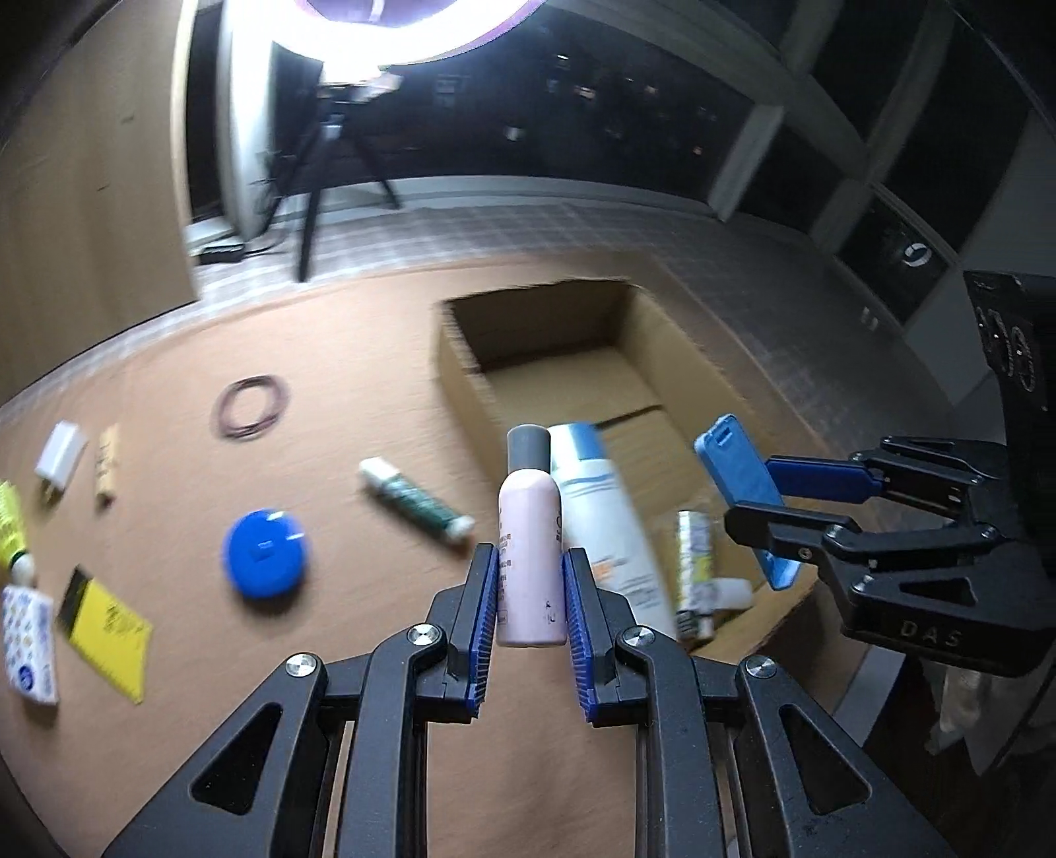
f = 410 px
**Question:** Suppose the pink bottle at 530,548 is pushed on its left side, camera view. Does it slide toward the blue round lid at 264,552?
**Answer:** no

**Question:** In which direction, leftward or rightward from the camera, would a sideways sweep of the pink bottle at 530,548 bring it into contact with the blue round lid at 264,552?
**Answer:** leftward

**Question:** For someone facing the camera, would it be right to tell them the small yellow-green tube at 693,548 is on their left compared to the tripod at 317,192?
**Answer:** yes

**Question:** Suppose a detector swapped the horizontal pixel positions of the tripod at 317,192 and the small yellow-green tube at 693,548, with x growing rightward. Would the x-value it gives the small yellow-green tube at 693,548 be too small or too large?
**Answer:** too small

